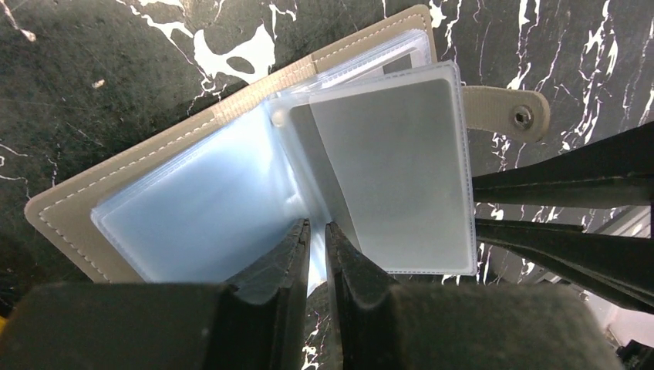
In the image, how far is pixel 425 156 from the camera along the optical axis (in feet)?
0.364

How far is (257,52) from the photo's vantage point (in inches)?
4.54

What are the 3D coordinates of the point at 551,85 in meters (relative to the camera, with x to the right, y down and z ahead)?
(0.151, -0.067, 0.216)

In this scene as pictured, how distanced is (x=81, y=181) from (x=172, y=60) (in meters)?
0.045

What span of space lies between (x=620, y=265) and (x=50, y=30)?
0.168 metres

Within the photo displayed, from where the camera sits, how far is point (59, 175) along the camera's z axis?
0.325 feet

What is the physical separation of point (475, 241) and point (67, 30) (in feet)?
0.483

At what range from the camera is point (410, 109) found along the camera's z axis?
10.3 centimetres

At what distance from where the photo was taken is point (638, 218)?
431mm

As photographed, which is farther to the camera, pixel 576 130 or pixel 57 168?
pixel 576 130

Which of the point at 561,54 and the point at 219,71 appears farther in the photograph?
the point at 561,54

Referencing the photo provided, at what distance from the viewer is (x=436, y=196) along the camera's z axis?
11.9 centimetres

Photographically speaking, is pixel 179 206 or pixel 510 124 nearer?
pixel 179 206

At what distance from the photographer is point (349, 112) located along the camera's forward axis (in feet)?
0.363

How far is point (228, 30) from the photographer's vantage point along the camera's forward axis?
10.8 cm

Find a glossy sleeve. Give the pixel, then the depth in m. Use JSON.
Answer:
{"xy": [328, 185], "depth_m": 0.132}

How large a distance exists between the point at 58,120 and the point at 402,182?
109 millimetres

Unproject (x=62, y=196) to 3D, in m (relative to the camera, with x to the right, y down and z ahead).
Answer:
(-0.068, 0.002, 0.086)
